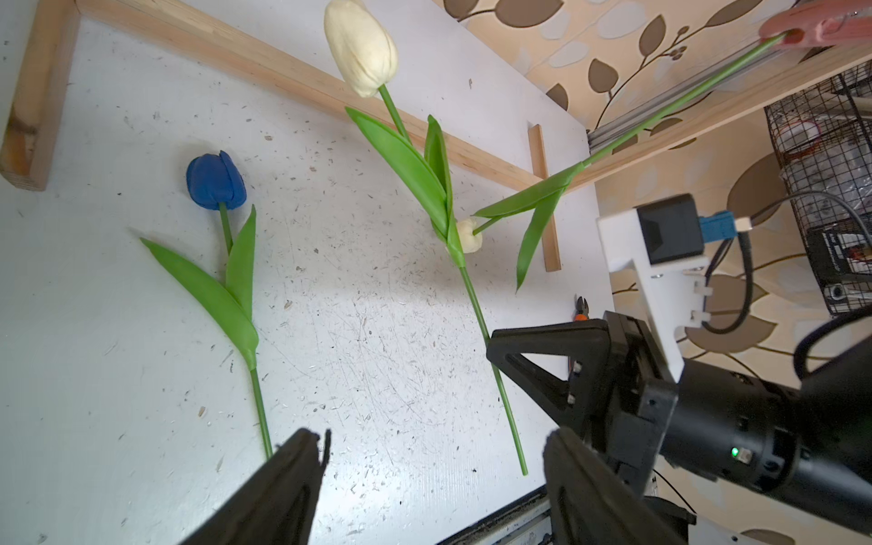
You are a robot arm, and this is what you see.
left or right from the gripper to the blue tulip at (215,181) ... left
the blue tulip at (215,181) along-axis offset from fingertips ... 18.1 cm
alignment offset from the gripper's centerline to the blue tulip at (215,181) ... left: 17.3 cm / up: 4.0 cm
